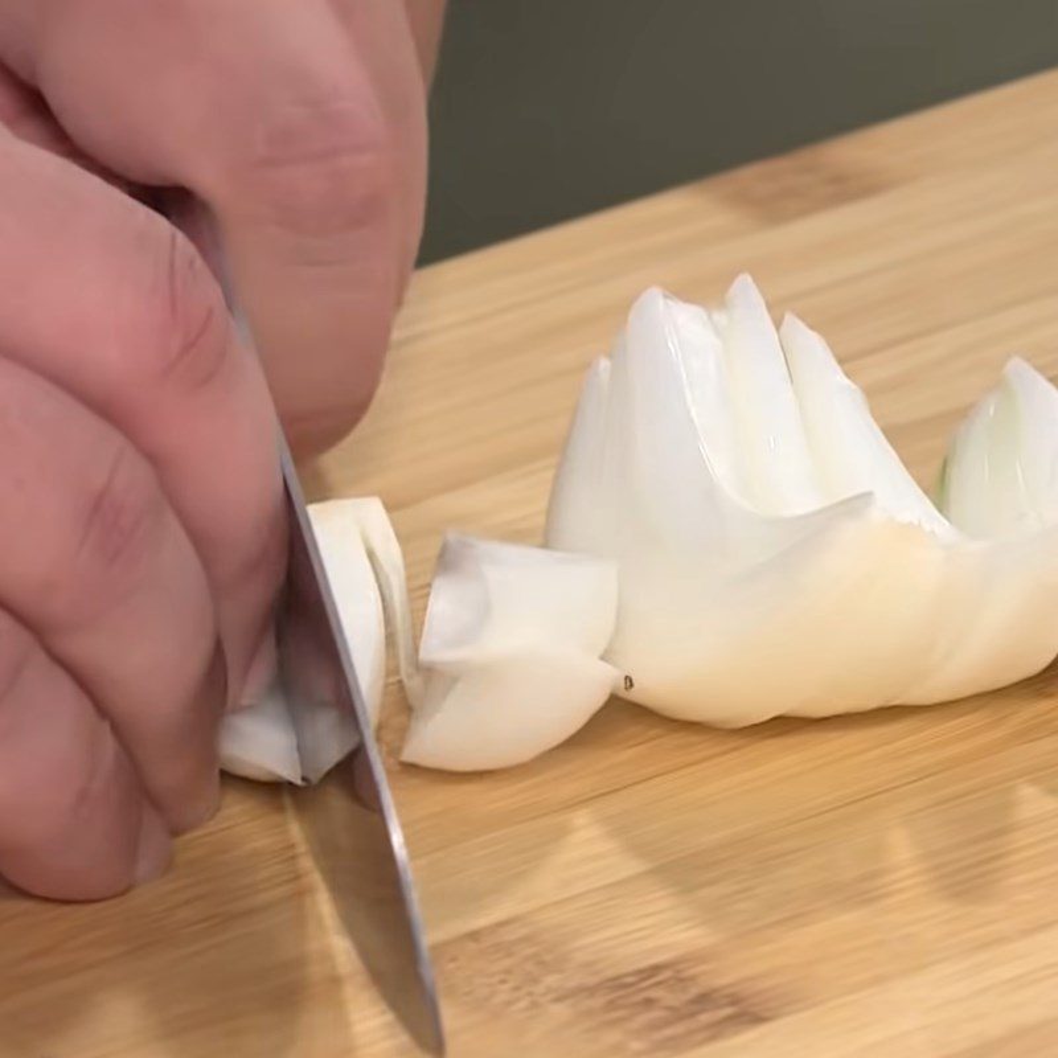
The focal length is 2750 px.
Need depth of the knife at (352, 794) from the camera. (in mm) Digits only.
298
